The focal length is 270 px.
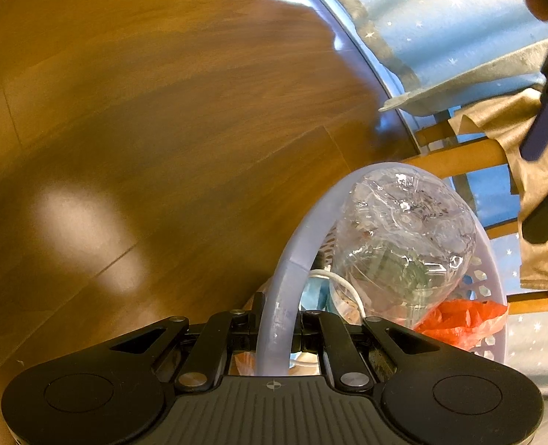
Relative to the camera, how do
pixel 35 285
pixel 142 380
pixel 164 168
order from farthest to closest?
1. pixel 164 168
2. pixel 35 285
3. pixel 142 380

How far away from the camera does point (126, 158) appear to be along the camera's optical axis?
0.799 feet

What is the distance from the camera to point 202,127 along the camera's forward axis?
1.002 ft

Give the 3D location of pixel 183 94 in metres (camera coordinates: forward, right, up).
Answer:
(0.297, -0.106, 0.154)

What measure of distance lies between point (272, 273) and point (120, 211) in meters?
0.182

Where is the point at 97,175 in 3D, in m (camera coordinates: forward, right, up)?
(0.223, -0.166, 0.047)

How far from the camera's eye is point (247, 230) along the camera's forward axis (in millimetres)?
317

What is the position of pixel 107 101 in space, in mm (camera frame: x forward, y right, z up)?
(238, -174, 132)

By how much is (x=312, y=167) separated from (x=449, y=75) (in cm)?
53.8

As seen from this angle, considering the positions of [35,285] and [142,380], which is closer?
[142,380]

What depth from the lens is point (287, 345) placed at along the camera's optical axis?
3.53 inches

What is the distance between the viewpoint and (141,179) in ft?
0.822

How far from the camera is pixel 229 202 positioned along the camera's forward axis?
0.308 meters

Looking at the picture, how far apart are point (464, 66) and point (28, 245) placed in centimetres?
90.2

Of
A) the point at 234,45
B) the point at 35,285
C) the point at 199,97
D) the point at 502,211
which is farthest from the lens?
the point at 502,211

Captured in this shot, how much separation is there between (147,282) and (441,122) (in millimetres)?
842

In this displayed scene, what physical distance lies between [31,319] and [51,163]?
144 millimetres

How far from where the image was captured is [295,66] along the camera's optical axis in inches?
17.60

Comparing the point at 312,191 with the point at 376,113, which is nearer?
the point at 312,191

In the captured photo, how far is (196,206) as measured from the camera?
282 mm

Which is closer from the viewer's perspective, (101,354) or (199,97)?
(101,354)

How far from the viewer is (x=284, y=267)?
4.09 inches

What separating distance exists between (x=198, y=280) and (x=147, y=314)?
6.3cm
